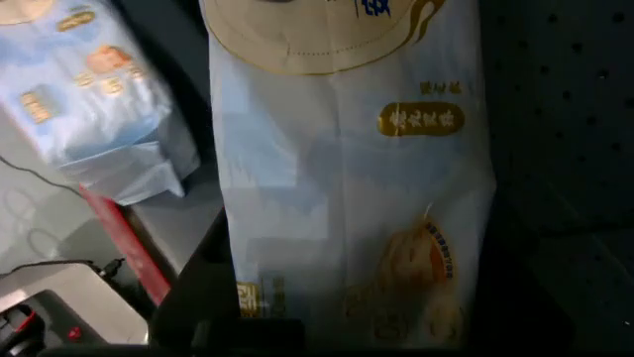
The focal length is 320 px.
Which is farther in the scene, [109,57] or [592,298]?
[592,298]

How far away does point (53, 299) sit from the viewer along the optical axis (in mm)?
823

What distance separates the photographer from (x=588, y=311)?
1.068ft

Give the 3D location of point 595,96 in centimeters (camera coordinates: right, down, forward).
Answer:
(20.2, -5.8, 23.4)

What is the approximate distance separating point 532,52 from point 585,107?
5.7 centimetres

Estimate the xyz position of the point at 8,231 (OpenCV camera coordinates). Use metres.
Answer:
(-1.002, 0.177, 1.039)

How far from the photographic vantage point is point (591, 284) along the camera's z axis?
1.017 feet

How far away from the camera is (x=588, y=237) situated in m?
0.290

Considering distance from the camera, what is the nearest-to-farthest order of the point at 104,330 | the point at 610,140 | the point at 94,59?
the point at 94,59, the point at 610,140, the point at 104,330

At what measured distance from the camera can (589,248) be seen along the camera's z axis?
294mm

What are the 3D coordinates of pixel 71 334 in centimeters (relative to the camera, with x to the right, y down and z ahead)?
(-62.0, 39.8, 80.8)

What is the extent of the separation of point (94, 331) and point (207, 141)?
84.1 cm

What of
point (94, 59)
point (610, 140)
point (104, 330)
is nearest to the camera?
point (94, 59)

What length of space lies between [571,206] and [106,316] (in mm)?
1009

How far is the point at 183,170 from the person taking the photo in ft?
0.834

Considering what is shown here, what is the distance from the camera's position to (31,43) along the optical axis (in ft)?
0.564

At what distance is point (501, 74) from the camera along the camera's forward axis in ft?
0.886

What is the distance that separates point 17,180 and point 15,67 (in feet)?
4.142

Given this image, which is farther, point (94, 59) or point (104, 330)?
point (104, 330)

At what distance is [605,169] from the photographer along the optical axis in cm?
25.3

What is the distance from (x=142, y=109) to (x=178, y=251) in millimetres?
122

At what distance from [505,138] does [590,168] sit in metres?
0.067

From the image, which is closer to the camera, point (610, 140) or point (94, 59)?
point (94, 59)
